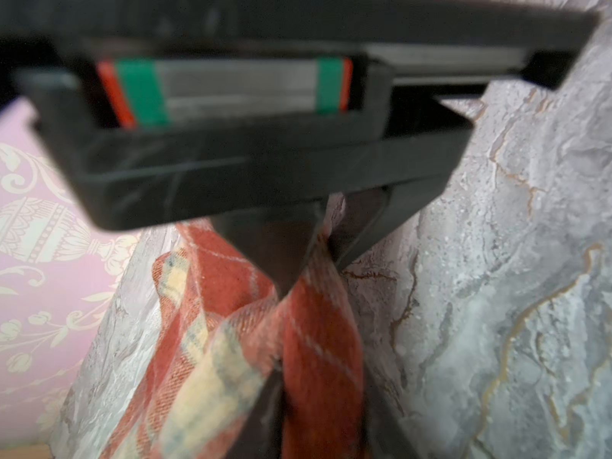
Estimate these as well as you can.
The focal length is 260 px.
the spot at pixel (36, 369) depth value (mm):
375
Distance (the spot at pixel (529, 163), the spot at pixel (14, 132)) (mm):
555
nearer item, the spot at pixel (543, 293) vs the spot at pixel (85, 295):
spot at pixel (543, 293)
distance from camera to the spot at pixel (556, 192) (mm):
102
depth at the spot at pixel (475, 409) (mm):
95
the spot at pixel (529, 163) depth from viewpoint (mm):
112
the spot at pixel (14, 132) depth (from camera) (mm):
362
